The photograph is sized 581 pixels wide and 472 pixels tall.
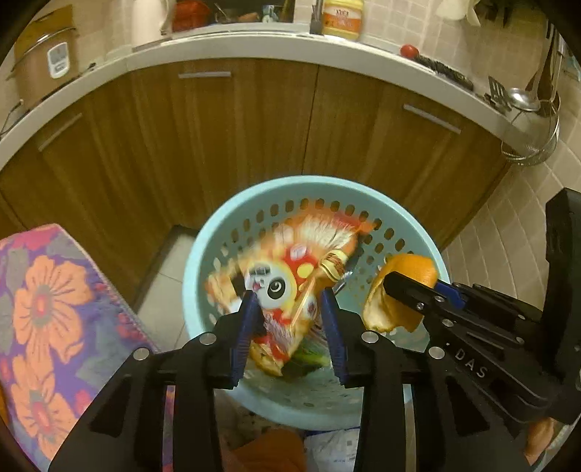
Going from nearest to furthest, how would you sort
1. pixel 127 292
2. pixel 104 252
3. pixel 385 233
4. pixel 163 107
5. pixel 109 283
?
pixel 109 283 < pixel 385 233 < pixel 163 107 < pixel 104 252 < pixel 127 292

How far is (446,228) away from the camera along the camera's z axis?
559mm

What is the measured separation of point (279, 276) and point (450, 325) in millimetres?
98

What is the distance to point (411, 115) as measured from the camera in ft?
1.190

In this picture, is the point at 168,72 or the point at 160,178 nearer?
the point at 168,72

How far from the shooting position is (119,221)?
570 millimetres

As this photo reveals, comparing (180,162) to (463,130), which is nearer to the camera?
(463,130)

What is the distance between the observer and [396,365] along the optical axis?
0.059 metres

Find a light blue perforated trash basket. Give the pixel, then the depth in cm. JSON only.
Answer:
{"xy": [202, 268], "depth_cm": 19.5}

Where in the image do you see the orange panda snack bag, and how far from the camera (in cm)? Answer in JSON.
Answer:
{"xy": [290, 275], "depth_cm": 12.8}

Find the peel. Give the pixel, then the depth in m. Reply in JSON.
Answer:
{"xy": [417, 270], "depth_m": 0.149}

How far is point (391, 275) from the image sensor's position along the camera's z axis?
149 millimetres

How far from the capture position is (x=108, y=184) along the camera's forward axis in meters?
0.483

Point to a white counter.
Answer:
(253, 36)

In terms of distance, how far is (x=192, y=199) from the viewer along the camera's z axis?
75.4 centimetres

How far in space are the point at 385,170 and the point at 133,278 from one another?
899mm

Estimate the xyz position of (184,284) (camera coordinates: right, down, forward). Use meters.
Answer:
(-0.092, 0.042, 0.177)

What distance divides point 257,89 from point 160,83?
10.70 inches

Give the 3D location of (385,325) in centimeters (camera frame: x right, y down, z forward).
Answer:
(7.2, 6.8, 15.2)

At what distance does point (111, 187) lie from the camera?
501 mm

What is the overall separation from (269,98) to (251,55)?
0.351 feet
